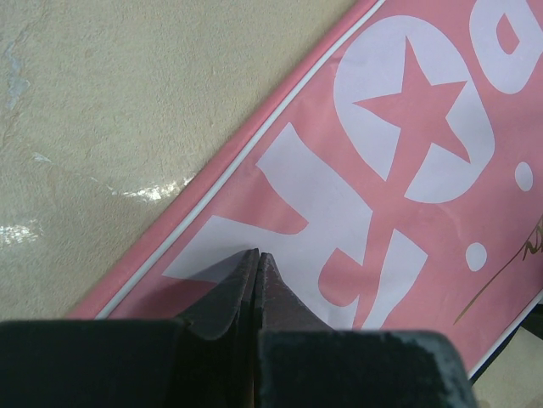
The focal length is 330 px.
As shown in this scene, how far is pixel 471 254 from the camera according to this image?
0.191 meters

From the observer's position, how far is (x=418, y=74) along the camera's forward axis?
0.580ft

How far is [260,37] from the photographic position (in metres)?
0.166

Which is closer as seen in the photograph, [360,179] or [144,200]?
[144,200]

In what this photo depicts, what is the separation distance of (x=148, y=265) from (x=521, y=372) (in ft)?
0.896

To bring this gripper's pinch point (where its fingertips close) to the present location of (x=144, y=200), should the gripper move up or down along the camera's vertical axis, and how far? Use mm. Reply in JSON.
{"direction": "up", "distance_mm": 27}

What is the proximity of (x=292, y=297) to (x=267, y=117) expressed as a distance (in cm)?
9.1

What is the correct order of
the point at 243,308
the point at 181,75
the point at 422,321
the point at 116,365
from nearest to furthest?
1. the point at 116,365
2. the point at 243,308
3. the point at 181,75
4. the point at 422,321

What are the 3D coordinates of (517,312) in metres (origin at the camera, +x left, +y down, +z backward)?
(-0.155, 0.068, -0.210)

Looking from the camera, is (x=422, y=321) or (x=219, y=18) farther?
(x=422, y=321)

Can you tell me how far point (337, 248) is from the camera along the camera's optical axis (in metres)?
0.162

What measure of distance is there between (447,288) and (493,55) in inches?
5.48

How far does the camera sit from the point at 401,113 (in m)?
0.174

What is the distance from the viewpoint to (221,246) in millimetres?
146

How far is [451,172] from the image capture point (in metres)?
0.184

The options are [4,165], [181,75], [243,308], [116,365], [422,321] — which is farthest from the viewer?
[422,321]

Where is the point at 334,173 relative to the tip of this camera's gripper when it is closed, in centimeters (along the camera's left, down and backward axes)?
(-3.6, -4.1, -1.4)

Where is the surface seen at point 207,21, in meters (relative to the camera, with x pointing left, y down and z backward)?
(0.033, -0.087, -0.155)

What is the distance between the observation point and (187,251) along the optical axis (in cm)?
14.1

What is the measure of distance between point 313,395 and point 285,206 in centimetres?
12.6

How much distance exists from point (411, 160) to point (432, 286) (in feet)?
0.230

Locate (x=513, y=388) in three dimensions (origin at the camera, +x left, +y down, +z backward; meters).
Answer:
(-0.171, 0.130, -0.236)

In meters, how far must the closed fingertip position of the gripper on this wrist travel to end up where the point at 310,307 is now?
0.034

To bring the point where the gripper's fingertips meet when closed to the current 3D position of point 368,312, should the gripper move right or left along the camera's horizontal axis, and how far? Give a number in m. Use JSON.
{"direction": "right", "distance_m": 0.054}

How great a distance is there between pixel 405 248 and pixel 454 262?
36 millimetres

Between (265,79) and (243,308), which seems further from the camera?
(265,79)

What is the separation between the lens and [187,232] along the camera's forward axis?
142mm
